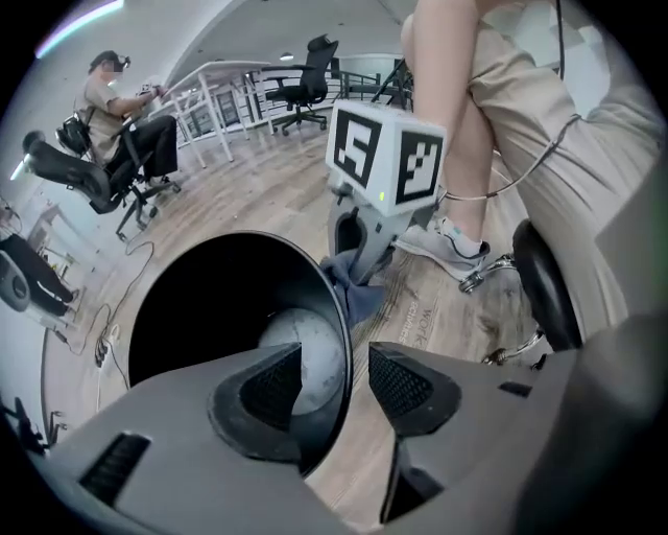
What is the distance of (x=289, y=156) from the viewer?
2.963 ft

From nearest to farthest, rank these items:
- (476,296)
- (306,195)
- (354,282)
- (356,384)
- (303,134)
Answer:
1. (354,282)
2. (356,384)
3. (476,296)
4. (306,195)
5. (303,134)

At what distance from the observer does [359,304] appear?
0.204 meters

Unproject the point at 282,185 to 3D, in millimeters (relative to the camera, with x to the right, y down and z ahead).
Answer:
(-254, -391, 684)

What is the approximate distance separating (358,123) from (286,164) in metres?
0.952

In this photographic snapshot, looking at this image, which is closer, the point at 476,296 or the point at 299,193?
the point at 476,296

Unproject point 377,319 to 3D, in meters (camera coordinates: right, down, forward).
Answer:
(0.095, 0.119, 0.342)

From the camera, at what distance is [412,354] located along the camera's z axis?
0.069 m

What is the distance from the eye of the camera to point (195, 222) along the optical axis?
601mm

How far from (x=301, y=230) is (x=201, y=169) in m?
1.444

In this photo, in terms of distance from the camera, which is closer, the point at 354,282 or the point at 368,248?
the point at 368,248

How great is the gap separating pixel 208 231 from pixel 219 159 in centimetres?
118.5

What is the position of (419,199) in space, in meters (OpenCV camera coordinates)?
(0.067, -0.055, 0.113)

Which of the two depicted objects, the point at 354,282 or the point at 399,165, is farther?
the point at 354,282

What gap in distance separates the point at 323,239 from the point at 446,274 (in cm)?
37.6

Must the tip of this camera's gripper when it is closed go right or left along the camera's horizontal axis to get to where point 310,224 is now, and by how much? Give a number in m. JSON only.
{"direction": "left", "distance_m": 0.093}

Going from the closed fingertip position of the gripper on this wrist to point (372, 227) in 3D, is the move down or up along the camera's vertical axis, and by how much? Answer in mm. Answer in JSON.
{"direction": "up", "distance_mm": 95}

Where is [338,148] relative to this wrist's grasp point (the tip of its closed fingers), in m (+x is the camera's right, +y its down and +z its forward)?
(-0.005, -0.153, 0.004)

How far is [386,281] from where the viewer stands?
392 millimetres

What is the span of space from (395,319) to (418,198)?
296 mm

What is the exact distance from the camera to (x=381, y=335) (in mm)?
321

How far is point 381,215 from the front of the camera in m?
0.147

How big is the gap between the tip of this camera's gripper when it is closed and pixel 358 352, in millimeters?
238

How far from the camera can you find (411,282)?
38.7 cm

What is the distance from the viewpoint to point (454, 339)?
300mm

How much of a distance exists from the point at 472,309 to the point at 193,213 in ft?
4.012

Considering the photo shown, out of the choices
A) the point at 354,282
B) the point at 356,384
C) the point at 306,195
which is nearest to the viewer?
the point at 354,282
